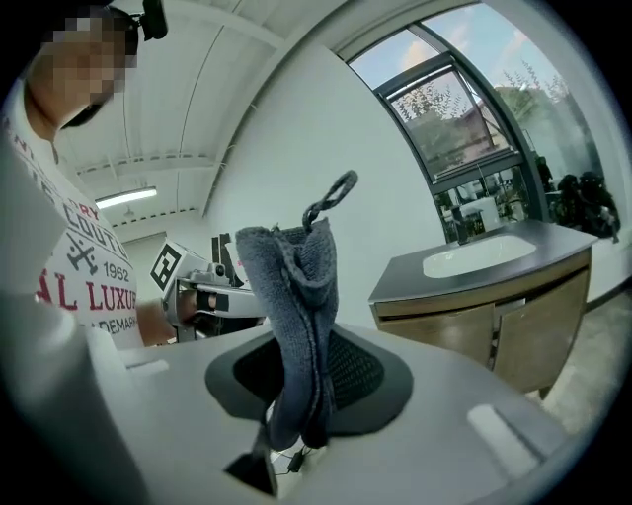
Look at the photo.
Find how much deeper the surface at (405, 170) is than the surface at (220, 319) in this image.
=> 57.5 cm
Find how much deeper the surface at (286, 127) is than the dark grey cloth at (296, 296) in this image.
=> 114.1 cm
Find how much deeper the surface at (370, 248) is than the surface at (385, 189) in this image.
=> 15.8 cm
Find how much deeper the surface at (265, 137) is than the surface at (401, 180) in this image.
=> 60.5 cm
